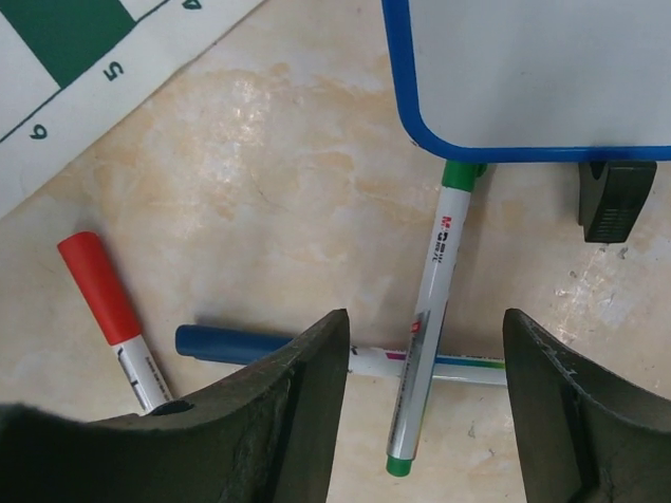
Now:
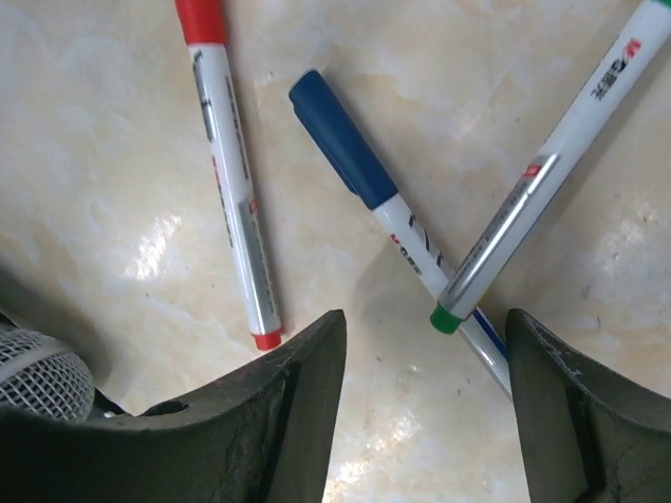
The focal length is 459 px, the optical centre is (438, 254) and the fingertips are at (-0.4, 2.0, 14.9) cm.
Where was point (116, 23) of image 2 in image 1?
[52, 338]
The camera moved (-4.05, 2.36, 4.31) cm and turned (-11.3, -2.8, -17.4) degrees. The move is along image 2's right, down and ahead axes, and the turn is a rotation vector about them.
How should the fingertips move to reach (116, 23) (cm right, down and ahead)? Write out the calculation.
In image 1: (52, 338)
Lens distortion: small
With the camera's turn undone = (52, 338) rotated by (11.3, 2.8, 17.4) degrees = (92, 135)
Parallax in y = 135 − 23 = 112 px
Pixels from centre = 135 − 254 = -119 px
Depth = (focal length × move down − pixels from centre × move ahead) ÷ parallax = (459 × 2.36 − (-119) × 4.31) ÷ 112 = (1083.24 − (-512.89)) ÷ 112 = 1596.13 ÷ 112 = 14.3 cm
Right of the camera ≈ -10.2 cm
Down from the camera ≈ -7.4 cm
From the fingertips = (right, down, depth) − fingertips = (-10.2, -7.4, 14.3) − (-0.4, 2.0, 14.9) = (-9.8, -9.4, -0.6) cm
Would closing now pinch that exact spot? no
